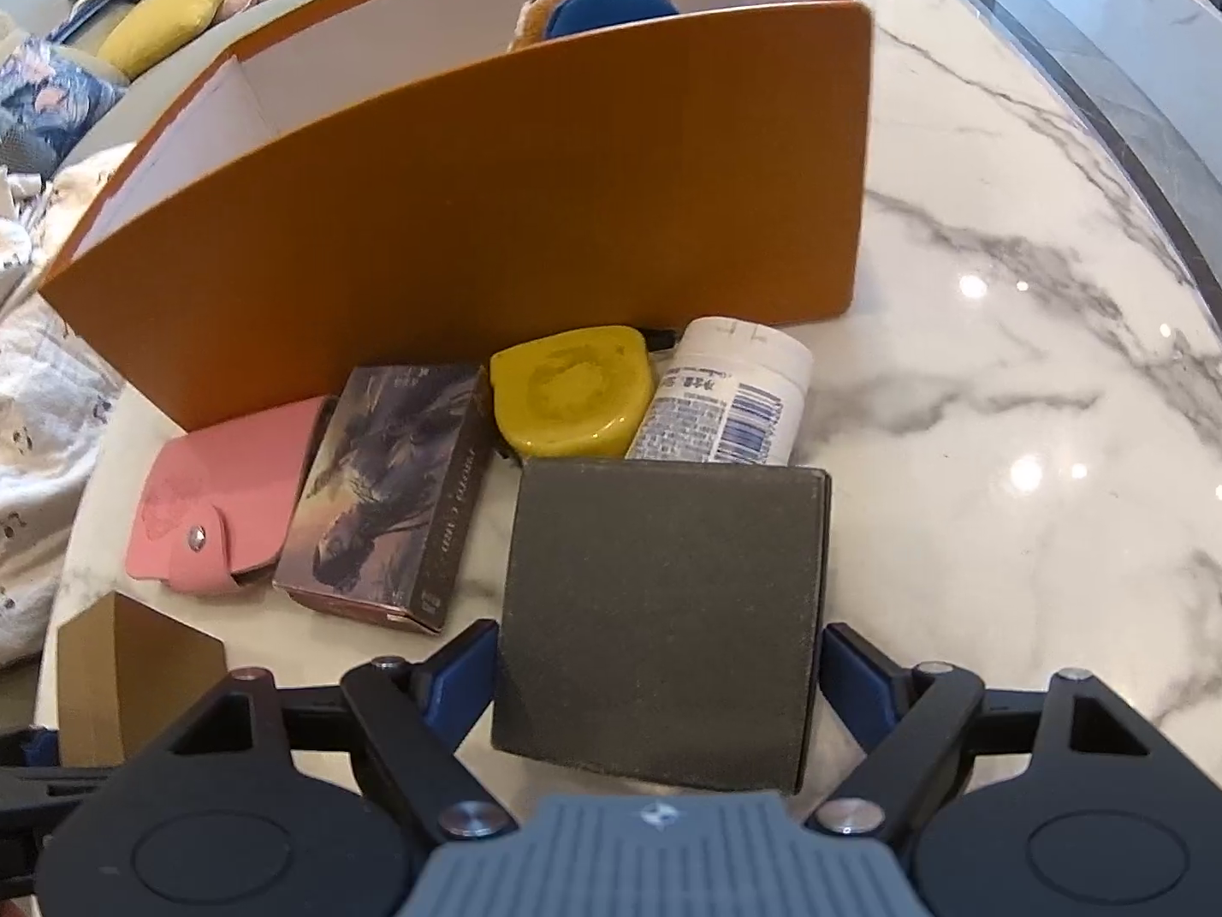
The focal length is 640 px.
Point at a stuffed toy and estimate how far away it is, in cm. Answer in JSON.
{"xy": [607, 11], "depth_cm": 16.6}
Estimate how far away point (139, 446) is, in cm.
26.4
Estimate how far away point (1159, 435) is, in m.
0.182
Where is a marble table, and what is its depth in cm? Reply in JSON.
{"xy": [1060, 384], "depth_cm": 19.8}
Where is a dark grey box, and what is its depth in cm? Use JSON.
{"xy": [667, 615], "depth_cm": 11.6}
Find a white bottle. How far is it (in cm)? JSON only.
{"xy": [726, 401], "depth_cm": 17.9}
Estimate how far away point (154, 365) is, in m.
0.196
